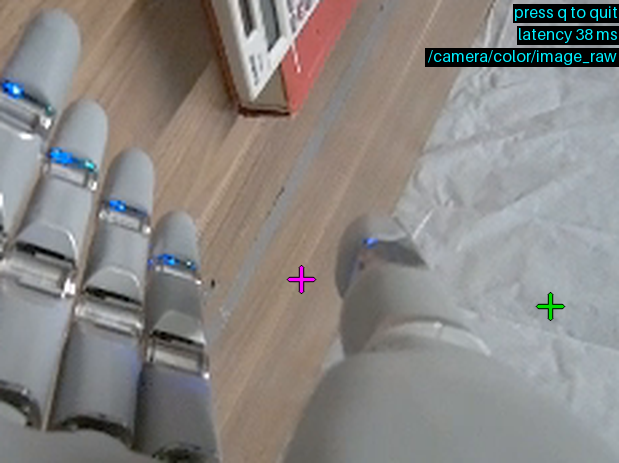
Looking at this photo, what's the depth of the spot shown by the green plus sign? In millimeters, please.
662mm.
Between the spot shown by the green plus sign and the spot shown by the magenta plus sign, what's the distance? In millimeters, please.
283mm.
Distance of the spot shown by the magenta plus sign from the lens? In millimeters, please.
523mm.
